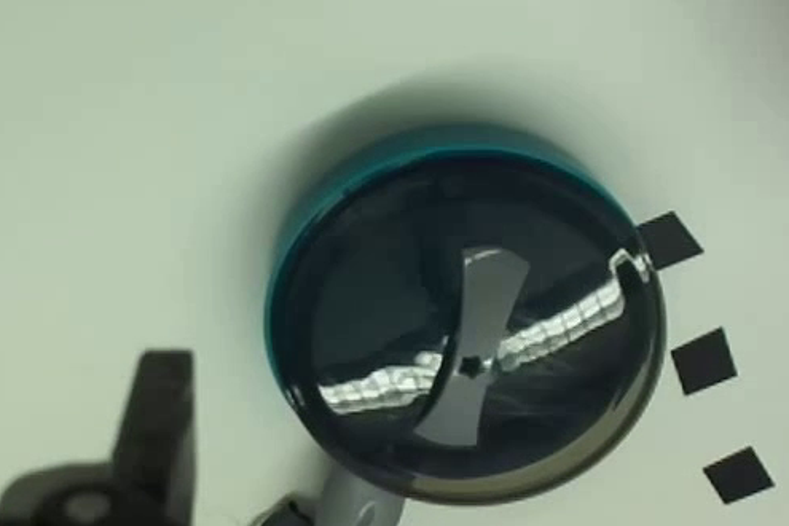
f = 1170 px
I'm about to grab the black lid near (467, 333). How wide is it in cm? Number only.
11.1
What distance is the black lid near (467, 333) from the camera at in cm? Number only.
33.5
